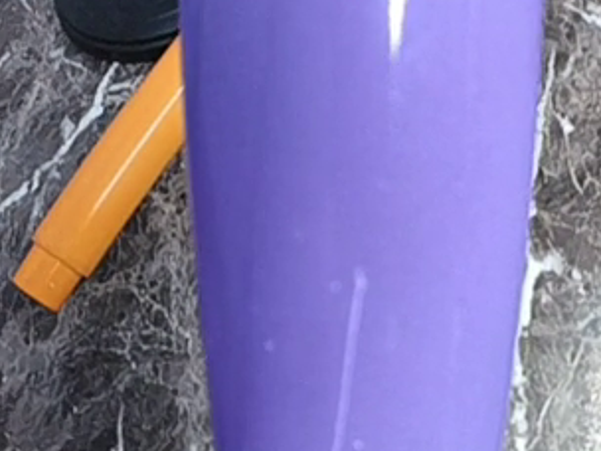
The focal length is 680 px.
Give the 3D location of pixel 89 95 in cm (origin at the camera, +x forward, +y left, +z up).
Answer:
(34.1, 11.1, 6.7)

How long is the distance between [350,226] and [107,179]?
0.836ft

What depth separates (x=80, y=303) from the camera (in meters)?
0.297

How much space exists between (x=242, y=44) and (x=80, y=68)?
32.8 cm

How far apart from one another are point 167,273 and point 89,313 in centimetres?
4.0

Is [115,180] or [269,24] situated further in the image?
[115,180]

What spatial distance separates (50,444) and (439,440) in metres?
0.259

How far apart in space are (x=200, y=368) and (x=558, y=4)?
0.272 meters

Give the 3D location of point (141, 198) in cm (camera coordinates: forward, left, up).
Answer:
(29.7, 7.1, 1.2)

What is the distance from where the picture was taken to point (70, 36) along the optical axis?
0.353 meters

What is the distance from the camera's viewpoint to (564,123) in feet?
1.050

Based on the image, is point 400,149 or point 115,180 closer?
point 400,149

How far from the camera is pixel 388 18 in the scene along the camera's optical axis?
0.046m

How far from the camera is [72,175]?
32.3 centimetres

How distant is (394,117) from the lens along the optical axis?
0.048 meters

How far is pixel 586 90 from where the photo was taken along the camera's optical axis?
0.327 meters

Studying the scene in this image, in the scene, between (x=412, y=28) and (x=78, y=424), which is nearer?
(x=412, y=28)

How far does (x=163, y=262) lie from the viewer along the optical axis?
0.303 metres

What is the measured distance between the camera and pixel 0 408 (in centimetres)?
27.9

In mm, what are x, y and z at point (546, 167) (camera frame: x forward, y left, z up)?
(311, -118, 28)

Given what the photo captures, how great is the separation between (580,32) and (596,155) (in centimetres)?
7.8
